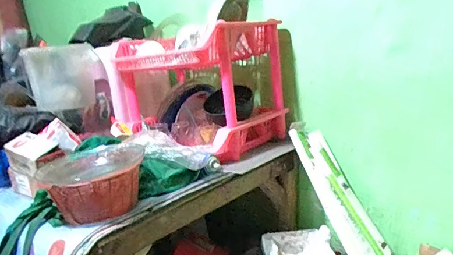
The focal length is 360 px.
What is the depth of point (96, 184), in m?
0.703
